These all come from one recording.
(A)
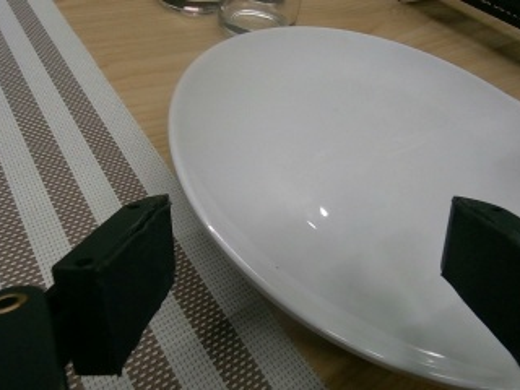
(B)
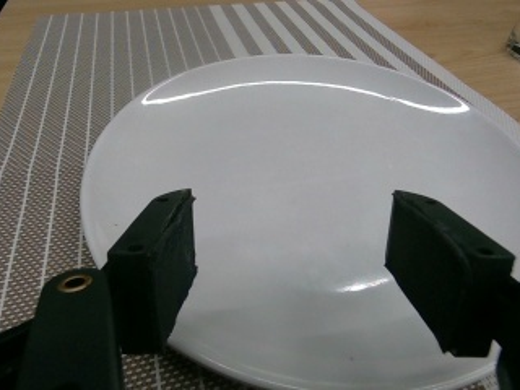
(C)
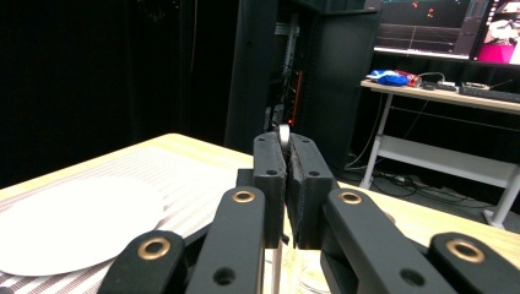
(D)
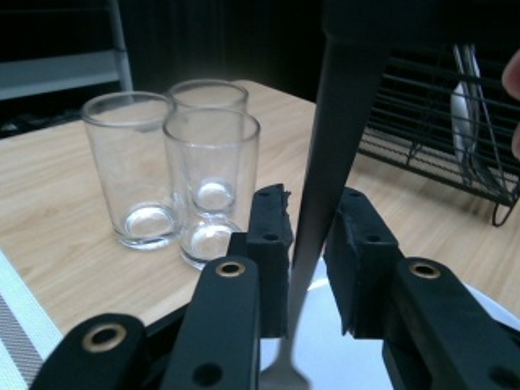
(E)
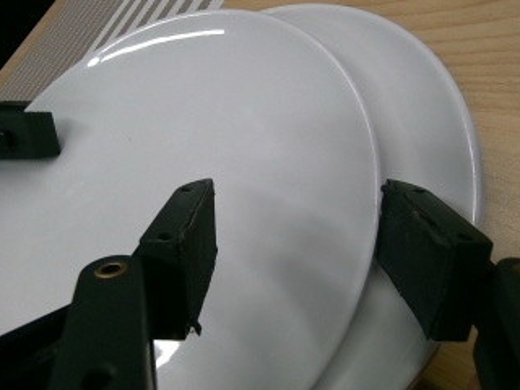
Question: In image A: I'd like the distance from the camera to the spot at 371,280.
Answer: Approx. 0.124 m.

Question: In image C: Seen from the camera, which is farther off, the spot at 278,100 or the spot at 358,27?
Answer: The spot at 278,100.

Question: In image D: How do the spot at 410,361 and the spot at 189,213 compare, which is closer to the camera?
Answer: The spot at 410,361.

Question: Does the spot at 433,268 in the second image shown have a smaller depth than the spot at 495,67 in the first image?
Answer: Yes.

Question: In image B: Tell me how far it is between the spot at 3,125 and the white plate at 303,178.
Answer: Approx. 0.170 m.

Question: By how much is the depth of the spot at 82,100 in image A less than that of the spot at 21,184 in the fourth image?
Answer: 0.167 m.

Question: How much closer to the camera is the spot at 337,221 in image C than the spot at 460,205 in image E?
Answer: 0.028 m.

